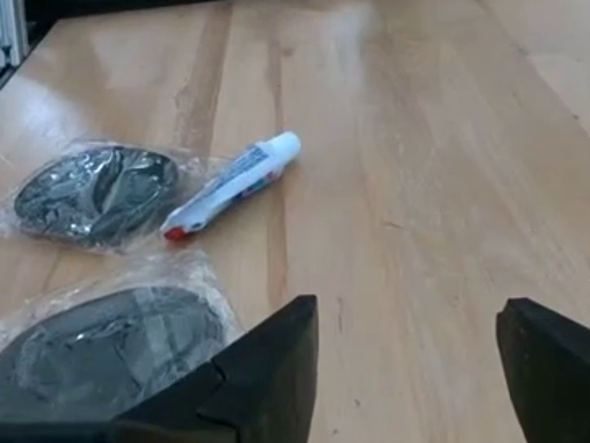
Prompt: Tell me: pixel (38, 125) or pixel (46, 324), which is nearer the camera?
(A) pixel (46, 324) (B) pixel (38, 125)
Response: (A) pixel (46, 324)

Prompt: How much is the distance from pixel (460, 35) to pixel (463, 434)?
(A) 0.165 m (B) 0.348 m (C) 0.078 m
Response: (B) 0.348 m

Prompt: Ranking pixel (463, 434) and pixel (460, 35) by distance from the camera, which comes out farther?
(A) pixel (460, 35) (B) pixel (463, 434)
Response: (A) pixel (460, 35)

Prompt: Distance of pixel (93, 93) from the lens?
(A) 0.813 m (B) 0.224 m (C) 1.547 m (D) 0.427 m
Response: (D) 0.427 m

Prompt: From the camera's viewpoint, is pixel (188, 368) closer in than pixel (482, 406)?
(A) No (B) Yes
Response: (A) No

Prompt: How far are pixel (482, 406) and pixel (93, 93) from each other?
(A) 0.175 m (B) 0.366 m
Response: (B) 0.366 m

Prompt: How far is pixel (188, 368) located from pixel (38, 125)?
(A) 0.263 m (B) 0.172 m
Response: (A) 0.263 m

